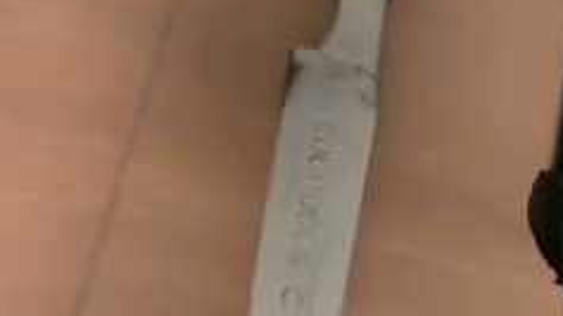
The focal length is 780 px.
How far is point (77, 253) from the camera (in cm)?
36.8
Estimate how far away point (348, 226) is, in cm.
35.1
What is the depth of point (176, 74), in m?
0.390
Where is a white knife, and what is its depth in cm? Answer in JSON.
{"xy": [329, 81], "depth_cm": 36.6}
